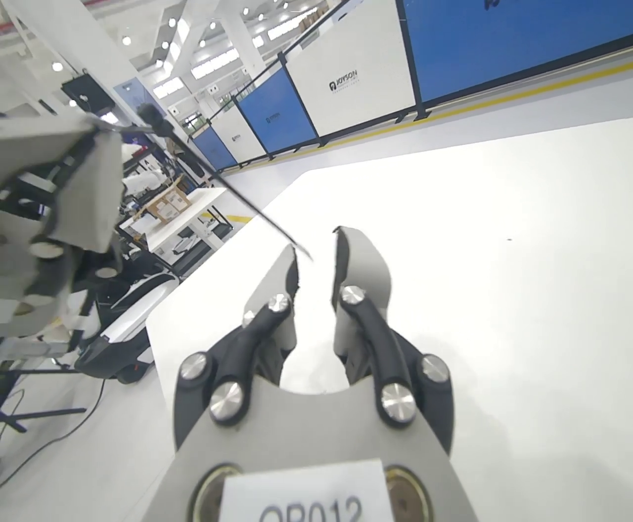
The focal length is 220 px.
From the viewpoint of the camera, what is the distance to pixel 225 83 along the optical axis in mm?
4621

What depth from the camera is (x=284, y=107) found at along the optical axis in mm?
2624

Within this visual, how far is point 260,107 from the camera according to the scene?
2.779 metres

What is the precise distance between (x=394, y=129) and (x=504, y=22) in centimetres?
90.1

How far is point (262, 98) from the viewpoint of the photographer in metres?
2.665

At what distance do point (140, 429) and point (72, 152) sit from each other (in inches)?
74.46

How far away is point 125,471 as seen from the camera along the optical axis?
1118mm

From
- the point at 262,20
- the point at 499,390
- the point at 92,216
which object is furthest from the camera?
the point at 262,20

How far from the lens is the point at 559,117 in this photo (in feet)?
3.911

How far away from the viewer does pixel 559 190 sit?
244 mm

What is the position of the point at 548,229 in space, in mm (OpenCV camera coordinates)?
(219, -16, 222)

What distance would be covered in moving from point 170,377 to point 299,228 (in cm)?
31.3

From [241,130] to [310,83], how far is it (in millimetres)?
1572

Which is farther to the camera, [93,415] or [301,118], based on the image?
[301,118]

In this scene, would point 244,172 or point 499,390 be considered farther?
point 244,172

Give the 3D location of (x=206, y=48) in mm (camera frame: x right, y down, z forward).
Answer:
(-2405, -3839, 4290)

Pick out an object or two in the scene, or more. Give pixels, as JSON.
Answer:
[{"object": "black zip tie", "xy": [233, 190]}]

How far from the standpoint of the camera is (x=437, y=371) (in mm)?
65
